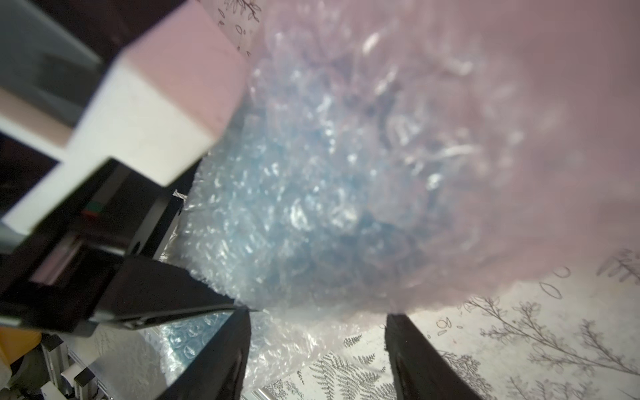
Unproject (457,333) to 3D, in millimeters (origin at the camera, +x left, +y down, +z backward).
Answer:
(-90, 81, -142)

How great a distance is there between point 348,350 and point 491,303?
0.366 feet

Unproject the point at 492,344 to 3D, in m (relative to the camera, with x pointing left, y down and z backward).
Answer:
(-0.107, 0.084, -0.136)

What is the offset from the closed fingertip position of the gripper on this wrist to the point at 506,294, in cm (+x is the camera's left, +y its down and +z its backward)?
(-10.5, 0.0, -2.8)

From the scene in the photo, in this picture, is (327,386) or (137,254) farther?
(327,386)

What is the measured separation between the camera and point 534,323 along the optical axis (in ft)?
0.404

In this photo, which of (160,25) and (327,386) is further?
(327,386)

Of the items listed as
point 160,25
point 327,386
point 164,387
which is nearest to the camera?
point 160,25

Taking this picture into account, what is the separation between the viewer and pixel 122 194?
9.2cm

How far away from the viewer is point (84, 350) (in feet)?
1.663

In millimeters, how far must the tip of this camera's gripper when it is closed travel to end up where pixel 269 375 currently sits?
75

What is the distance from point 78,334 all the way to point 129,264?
3.3 cm

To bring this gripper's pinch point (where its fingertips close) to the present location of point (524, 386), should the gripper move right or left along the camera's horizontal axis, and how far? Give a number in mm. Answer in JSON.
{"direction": "right", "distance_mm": 127}

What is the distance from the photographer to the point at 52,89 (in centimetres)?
4.5

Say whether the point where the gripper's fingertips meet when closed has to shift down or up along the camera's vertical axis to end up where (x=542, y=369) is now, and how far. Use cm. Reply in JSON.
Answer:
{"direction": "down", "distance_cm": 4.3}

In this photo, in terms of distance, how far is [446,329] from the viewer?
14.4 centimetres

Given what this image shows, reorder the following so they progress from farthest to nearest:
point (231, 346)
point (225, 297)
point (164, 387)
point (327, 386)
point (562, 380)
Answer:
point (164, 387) > point (327, 386) > point (562, 380) > point (225, 297) > point (231, 346)

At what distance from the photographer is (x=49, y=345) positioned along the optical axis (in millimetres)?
545

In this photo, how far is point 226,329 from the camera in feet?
0.266

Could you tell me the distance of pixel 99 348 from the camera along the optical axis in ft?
1.498

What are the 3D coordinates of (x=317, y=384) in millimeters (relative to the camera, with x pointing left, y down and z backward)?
(-1, 169, -216)

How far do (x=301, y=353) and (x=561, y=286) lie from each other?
142 millimetres

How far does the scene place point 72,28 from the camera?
0.036 metres

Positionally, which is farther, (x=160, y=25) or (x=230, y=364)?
(x=230, y=364)

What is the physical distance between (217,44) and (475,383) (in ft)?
0.723

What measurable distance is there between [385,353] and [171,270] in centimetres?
16.0

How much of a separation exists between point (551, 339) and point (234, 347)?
165 millimetres
